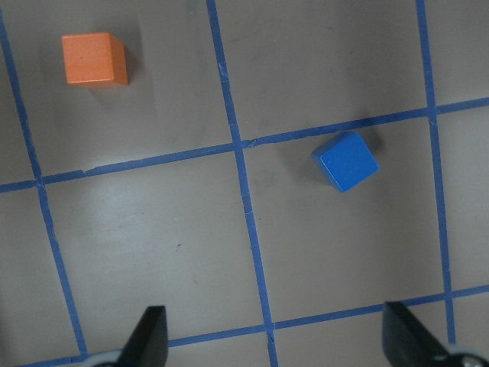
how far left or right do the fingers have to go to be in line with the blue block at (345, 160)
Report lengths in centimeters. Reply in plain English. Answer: The sideways correction needed to align the end effector with the blue block at (345, 160) is 9.5cm to the right.
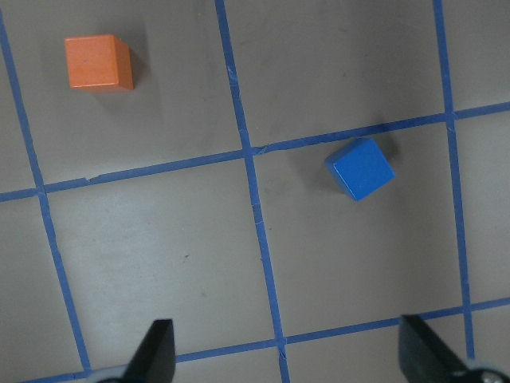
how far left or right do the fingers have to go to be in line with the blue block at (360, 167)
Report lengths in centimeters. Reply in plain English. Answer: The sideways correction needed to align the end effector with the blue block at (360, 167) is 9.5cm to the right.
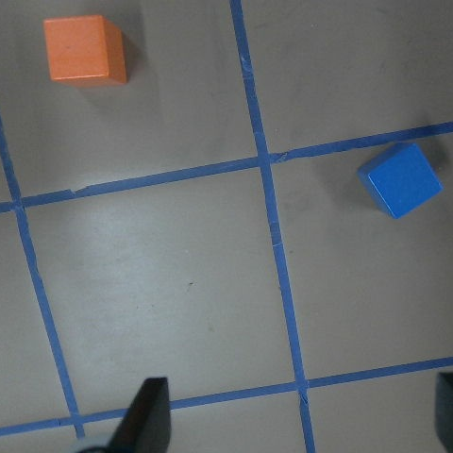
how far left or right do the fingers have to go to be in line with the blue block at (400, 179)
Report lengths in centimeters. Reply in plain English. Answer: The sideways correction needed to align the end effector with the blue block at (400, 179) is 10.1cm to the right.
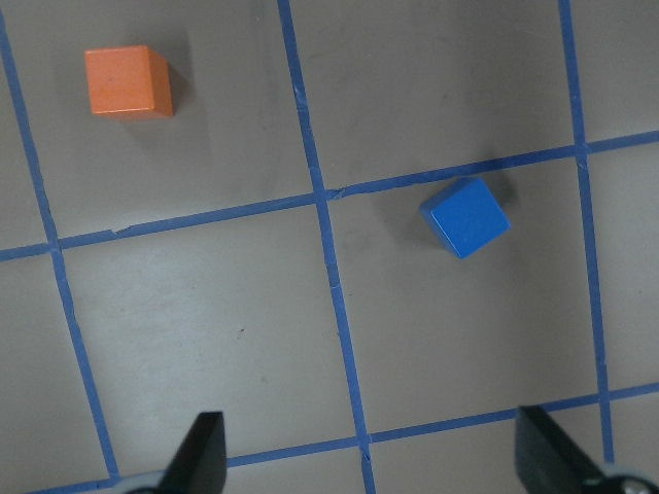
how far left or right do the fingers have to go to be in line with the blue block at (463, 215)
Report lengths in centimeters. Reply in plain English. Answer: The sideways correction needed to align the end effector with the blue block at (463, 215) is 9.3cm to the right.
